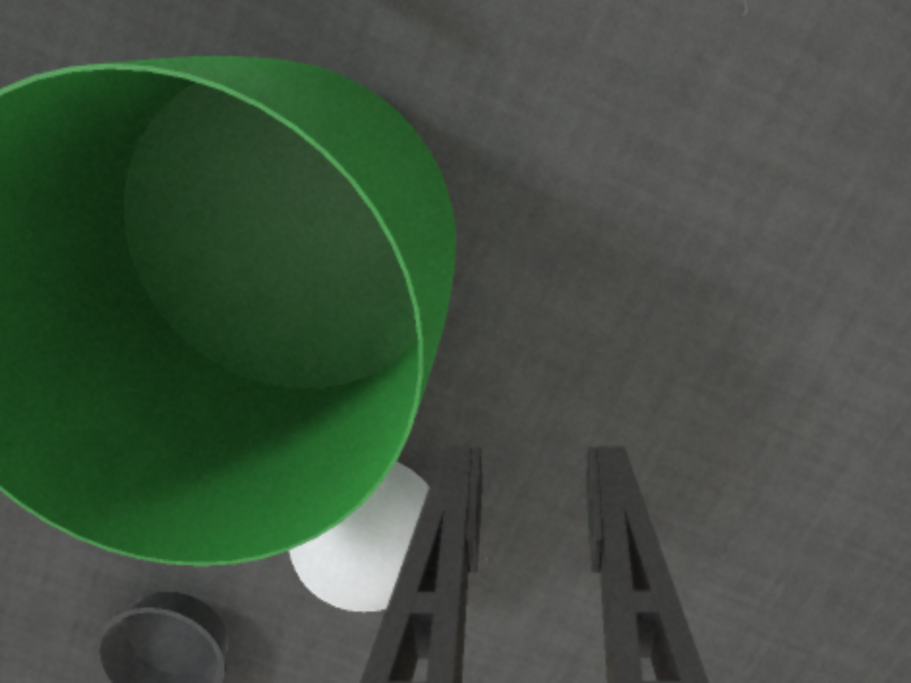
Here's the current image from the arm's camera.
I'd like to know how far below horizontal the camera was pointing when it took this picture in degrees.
69 degrees
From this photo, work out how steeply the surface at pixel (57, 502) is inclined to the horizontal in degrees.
90 degrees
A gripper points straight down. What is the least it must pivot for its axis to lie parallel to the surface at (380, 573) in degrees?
69 degrees
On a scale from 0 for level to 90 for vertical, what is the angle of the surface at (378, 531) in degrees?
38 degrees
